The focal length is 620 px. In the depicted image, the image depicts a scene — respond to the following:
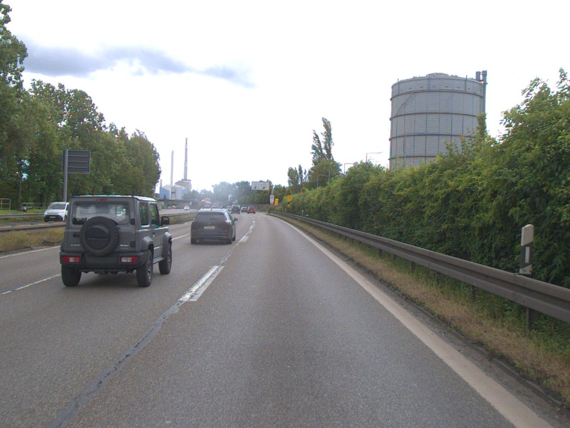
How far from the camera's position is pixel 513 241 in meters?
9.26

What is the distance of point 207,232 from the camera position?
24.8 meters

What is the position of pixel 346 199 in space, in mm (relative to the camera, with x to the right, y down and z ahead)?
(2733, -591, 27342)

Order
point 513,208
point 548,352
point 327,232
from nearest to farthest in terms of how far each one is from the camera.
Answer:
point 548,352
point 513,208
point 327,232

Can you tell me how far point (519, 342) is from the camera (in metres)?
6.38

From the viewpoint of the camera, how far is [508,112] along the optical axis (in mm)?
9346

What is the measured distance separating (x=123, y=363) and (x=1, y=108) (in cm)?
3959

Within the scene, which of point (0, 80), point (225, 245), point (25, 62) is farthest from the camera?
point (25, 62)

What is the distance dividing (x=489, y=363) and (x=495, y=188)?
10.8 feet

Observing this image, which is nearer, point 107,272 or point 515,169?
point 515,169

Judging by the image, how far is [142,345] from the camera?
7.05 meters

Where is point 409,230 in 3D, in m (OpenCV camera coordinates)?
(3.32, 0.42, 16.49)

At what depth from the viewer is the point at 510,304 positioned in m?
8.61

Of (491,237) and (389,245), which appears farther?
(389,245)

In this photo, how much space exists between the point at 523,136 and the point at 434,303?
2811mm

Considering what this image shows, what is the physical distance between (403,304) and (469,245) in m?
2.02

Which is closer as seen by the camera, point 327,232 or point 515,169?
point 515,169

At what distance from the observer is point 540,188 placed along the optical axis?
7.56 metres

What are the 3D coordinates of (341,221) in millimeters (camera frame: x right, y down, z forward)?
(2740, 337, 30036)

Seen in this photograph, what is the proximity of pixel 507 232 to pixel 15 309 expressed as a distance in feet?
24.7

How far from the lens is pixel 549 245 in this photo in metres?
7.45

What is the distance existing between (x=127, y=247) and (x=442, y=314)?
215 inches

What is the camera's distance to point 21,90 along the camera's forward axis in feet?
146
